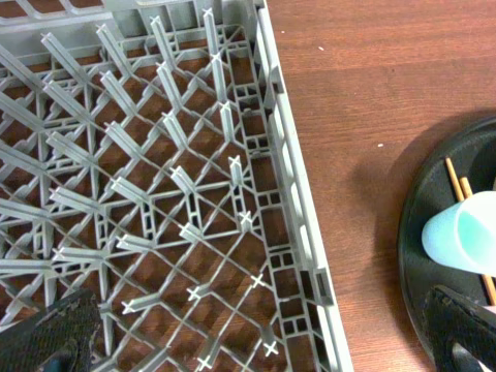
> How far apart sideways are the gripper tips and the wooden chopstick at x=462, y=189, and in what direction? Measure in centimeters.
24 cm to the right to line up with the wooden chopstick at x=462, y=189.
> how far is the wooden chopstick at x=462, y=189 in front of gripper along the direction its pointing
Measure in centimeters.
28 cm from the fingertips.
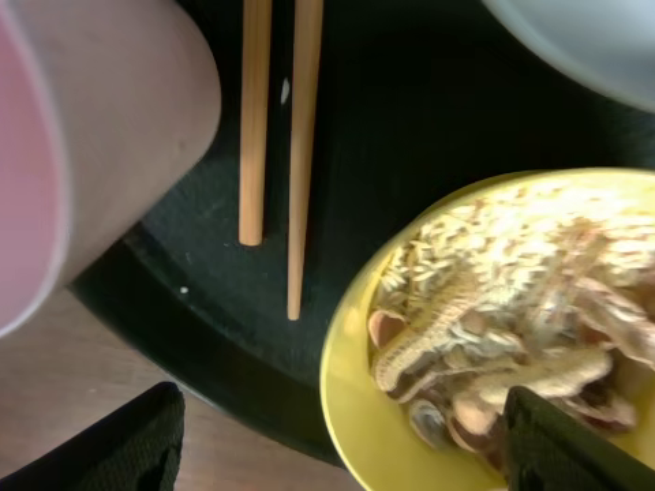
> How far apart sideways are the gripper tips and the pink cup, and in what direction? Measure in centimeters.
4 cm to the left to line up with the pink cup.
> how far is the wooden chopstick at x=303, y=53 in front of gripper along the direction its pointing
Measure in centimeters.
7 cm from the fingertips.
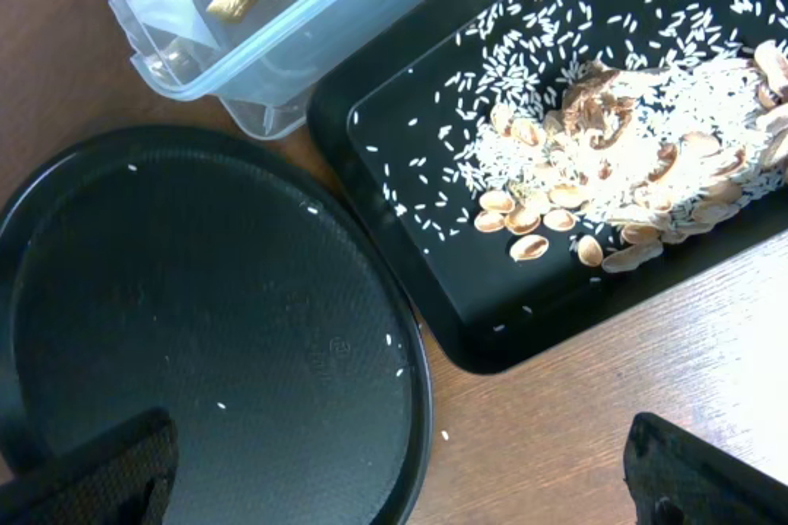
> How far apart sideways are the gripper tips and the black rectangular tray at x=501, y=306, and in what direction? Measure in centimeters.
6 cm to the right to line up with the black rectangular tray.
> how far is the black rectangular tray in front of gripper along the direction its pointing
Measure in centimeters.
18 cm from the fingertips.
